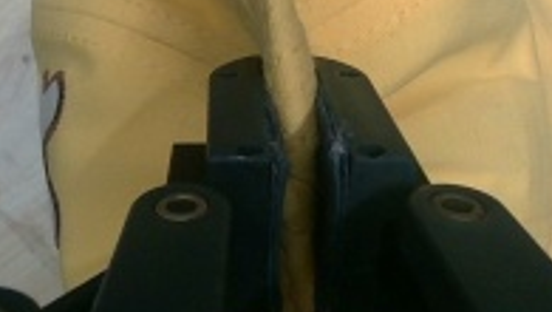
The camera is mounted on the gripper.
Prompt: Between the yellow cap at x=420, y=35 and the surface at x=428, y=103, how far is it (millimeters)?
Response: 15mm

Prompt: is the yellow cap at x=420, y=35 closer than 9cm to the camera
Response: no

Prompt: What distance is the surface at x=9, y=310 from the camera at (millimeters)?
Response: 60mm

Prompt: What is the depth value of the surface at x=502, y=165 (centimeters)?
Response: 14cm

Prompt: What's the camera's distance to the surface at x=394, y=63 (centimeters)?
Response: 13cm

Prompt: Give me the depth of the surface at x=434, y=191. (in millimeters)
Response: 79mm

